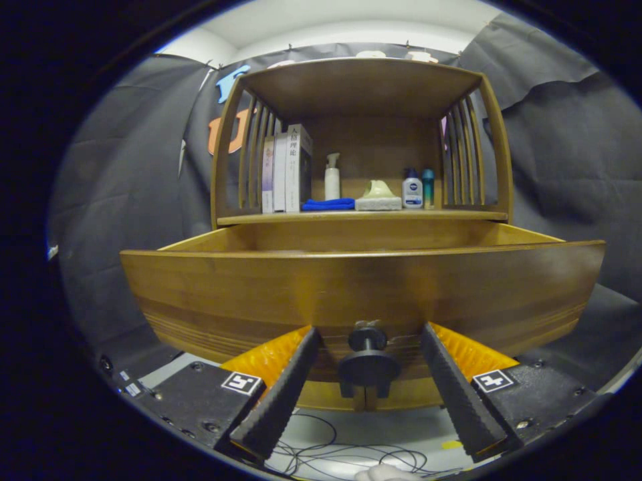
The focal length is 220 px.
Is there a folded blue cloth in view? yes
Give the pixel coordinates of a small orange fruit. This photo doesn't show any small orange fruit.
